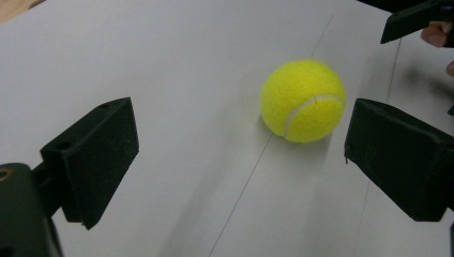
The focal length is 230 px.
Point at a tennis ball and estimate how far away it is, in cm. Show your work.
Location: (303, 91)
Endpoints: (260, 101), (345, 101)
Size in pixels = 345 - 260 = 85 px
Real size ≈ 6.2 cm
Distance from the camera = focal length · real size / size in pixels = 230 · 6.2 / 85 = 16.8 cm
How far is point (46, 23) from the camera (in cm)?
25.0
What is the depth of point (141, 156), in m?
0.19
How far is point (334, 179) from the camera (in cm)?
19.6
